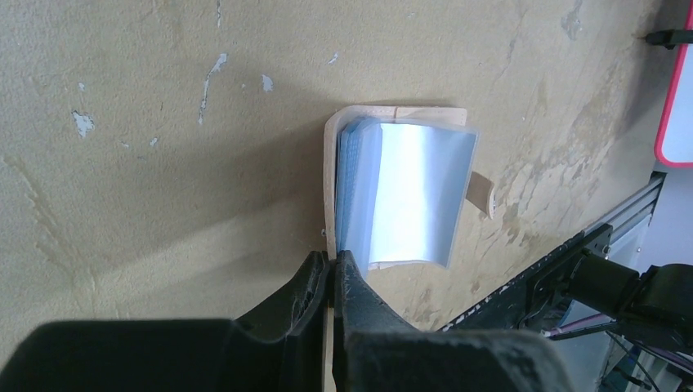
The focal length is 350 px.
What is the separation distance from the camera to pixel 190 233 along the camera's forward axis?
0.157m

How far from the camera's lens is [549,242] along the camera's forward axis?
0.405 m

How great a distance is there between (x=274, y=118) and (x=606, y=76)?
14.26 inches

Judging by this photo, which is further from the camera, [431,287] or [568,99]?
[568,99]

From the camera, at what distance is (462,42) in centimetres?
21.9

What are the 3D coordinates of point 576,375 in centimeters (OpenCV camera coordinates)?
(41.6, 32.5, 64.2)

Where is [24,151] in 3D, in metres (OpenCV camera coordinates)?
(-0.110, -0.016, 0.116)

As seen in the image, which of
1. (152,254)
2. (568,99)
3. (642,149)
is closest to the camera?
(152,254)

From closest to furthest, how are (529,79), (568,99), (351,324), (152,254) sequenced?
(351,324), (152,254), (529,79), (568,99)

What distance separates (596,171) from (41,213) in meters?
0.503

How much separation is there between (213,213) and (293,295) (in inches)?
3.37

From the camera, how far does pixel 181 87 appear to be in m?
0.137

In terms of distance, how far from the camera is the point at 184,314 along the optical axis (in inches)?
6.66

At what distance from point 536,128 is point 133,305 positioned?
1.044 ft

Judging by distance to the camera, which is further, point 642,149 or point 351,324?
point 642,149

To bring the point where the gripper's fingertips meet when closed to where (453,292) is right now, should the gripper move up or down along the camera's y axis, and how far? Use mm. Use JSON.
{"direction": "down", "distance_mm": 58}

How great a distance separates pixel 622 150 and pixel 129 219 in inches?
21.29

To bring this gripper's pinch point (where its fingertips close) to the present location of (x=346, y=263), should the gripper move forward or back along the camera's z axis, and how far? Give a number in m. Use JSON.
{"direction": "back", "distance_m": 0.026}

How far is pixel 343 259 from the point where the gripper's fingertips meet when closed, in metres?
0.022

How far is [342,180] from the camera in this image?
0.448 ft

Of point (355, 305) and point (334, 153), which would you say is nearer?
point (355, 305)

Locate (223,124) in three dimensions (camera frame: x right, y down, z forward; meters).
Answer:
(-0.055, -0.032, 0.151)

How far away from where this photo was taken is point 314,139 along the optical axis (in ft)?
0.590

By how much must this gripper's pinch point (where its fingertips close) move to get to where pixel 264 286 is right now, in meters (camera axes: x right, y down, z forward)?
(-0.040, 0.022, 0.043)

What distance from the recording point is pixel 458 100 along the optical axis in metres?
0.235

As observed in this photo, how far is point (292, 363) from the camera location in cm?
4.6

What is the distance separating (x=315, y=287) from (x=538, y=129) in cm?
28.7
